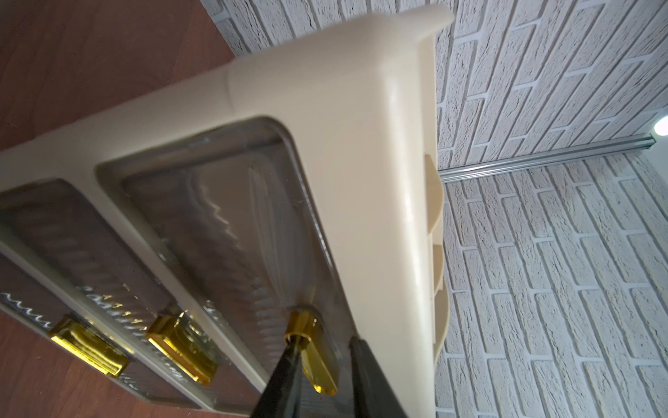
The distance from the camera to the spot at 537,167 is 71.8 cm.
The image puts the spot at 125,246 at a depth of 8.1 cm.
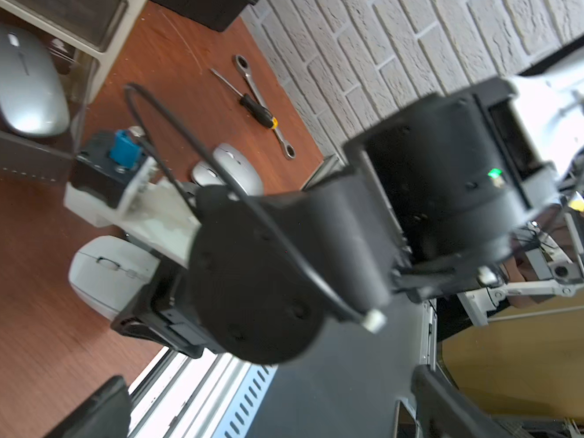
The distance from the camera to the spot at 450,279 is 16.1 cm.
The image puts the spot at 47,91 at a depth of 26.8 cm.
